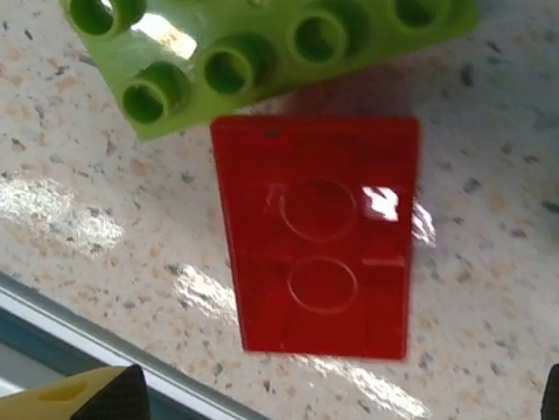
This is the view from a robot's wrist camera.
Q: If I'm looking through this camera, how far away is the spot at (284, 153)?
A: Approximately 8.6 cm.
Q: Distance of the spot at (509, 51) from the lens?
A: Approximately 8.8 cm.
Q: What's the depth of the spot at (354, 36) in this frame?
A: Approximately 8.3 cm.
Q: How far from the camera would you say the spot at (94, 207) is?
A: Approximately 12.5 cm.
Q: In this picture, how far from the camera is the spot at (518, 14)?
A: Approximately 8.5 cm.
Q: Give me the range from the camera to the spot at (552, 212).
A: Approximately 10.3 cm.
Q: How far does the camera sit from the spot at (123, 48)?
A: Approximately 9.1 cm.
